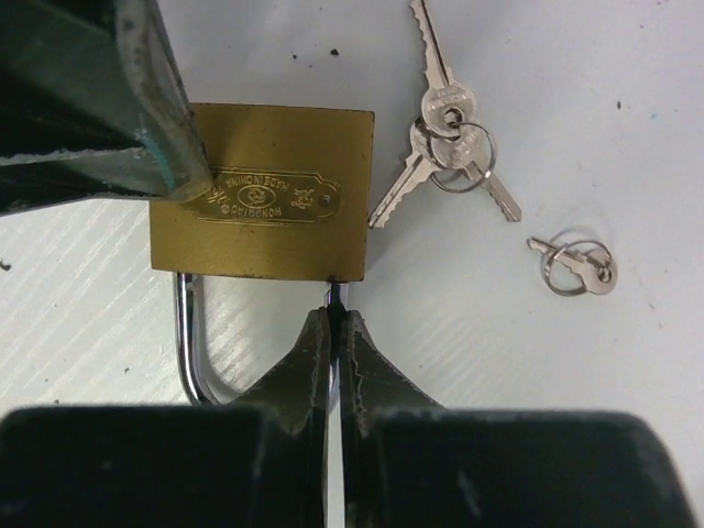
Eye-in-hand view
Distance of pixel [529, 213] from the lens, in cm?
16.4 cm.

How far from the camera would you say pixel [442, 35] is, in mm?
149 mm.

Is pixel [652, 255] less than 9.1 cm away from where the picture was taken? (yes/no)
No.

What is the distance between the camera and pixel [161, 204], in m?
0.133 m.

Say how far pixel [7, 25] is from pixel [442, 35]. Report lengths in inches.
4.8 in.

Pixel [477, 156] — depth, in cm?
15.7 cm.

